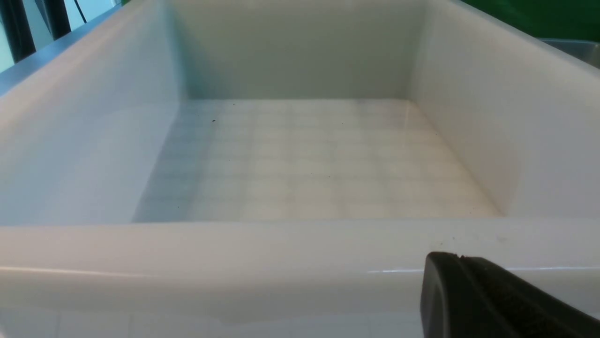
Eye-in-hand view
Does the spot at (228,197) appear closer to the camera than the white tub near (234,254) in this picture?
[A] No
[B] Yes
A
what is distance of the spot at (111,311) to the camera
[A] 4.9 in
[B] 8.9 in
A
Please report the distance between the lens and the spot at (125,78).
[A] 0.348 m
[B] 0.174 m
A
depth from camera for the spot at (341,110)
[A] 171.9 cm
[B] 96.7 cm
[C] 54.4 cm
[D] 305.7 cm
C
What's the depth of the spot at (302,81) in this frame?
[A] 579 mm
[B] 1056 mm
A
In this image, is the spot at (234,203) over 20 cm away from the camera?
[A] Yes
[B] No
A
